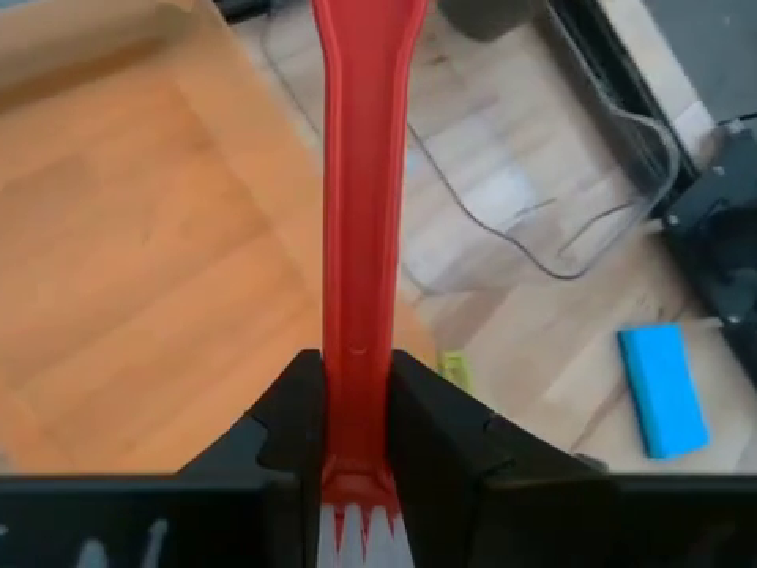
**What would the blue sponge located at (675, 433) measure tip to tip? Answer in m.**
0.104 m

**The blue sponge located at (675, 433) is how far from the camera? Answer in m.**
0.410 m

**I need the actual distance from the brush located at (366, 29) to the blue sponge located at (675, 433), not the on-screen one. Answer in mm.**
462 mm

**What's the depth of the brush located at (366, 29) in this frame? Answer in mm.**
85 mm

